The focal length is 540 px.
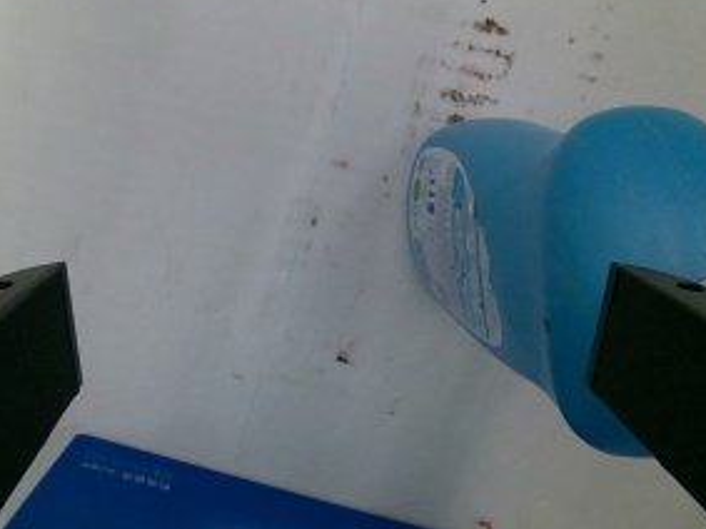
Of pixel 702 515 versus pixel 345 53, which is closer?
pixel 345 53

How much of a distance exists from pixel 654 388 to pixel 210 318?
0.752 feet

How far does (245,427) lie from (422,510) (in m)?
0.115

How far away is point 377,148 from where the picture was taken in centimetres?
27.5

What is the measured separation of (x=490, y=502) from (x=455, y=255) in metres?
0.193

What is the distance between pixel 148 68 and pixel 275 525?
9.41 inches

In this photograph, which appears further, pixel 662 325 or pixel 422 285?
pixel 422 285

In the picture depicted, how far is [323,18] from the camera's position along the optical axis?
25.7cm

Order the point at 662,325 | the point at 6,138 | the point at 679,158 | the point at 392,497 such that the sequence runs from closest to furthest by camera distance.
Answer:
the point at 662,325 < the point at 679,158 < the point at 6,138 < the point at 392,497

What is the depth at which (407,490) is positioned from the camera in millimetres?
317

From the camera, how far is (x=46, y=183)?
0.257 meters

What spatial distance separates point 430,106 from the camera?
10.75 inches

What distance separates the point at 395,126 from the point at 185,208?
4.44 inches

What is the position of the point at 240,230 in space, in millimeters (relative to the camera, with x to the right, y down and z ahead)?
(-58, -17, 275)

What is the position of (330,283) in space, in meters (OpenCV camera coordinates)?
(-0.013, 0.010, 0.286)

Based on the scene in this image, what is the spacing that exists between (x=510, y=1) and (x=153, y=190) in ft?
0.634

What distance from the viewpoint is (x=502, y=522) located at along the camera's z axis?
0.329 metres

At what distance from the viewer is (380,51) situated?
0.865 feet

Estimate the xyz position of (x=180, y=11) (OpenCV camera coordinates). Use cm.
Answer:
(-8.2, -12.0, 24.9)

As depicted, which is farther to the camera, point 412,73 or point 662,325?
point 412,73

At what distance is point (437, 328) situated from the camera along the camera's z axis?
0.299 meters

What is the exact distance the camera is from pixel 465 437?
314 mm

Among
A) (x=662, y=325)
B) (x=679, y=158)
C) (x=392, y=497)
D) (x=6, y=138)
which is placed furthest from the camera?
(x=392, y=497)
